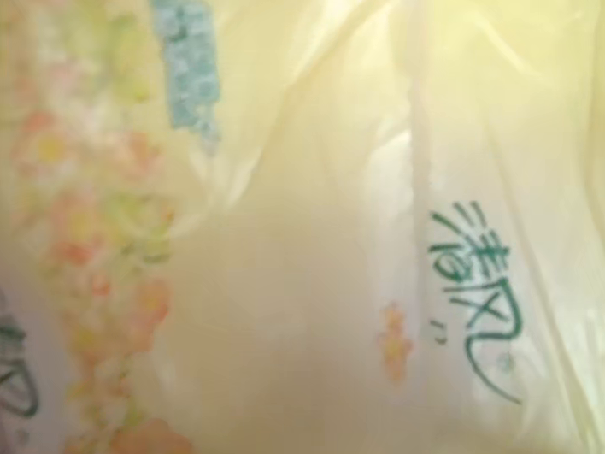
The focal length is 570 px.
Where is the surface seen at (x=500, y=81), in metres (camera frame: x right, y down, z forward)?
(0.026, -0.018, 0.074)

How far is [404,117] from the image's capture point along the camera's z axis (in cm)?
7.1

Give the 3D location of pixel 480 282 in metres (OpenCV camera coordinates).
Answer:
(0.025, 0.007, 0.078)

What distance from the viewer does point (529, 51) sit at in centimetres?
7.5

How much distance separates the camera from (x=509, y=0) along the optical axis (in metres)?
0.073

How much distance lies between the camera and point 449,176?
7.4 cm

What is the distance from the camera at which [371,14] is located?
0.068 metres

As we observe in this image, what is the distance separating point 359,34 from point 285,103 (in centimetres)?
1.2

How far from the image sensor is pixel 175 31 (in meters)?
0.063

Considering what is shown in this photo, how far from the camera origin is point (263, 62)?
66 mm

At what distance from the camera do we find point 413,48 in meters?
0.070

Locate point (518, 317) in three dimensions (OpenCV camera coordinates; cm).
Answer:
(3.1, 1.2, 8.0)

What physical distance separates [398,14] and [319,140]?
0.68 inches

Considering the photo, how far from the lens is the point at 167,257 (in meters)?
0.068
